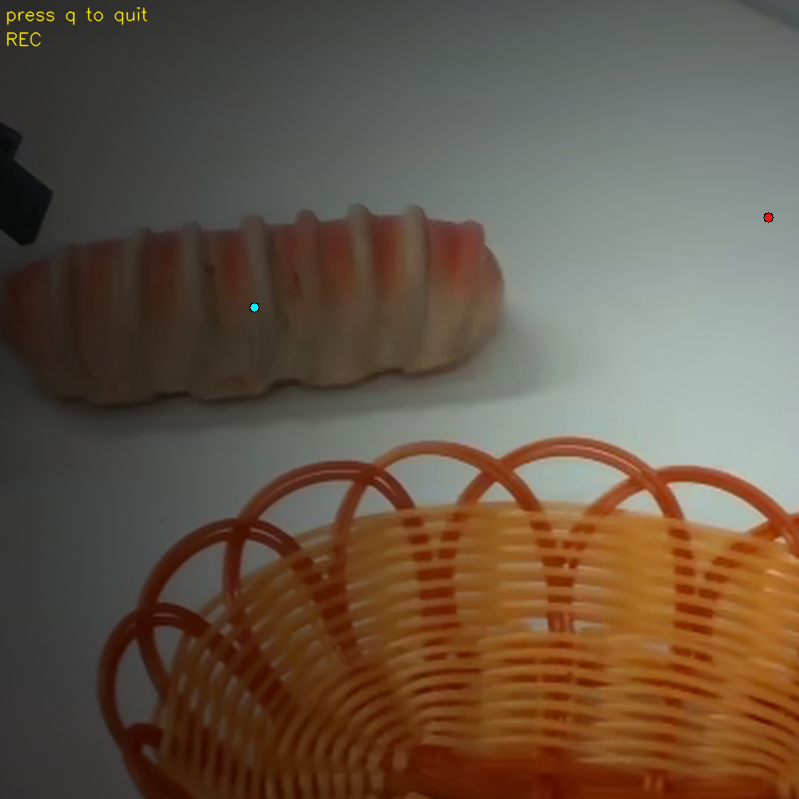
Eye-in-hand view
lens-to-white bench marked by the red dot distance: 51.0 cm.
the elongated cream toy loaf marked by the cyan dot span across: 5.0 cm.
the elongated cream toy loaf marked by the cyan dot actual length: 14.4 cm.
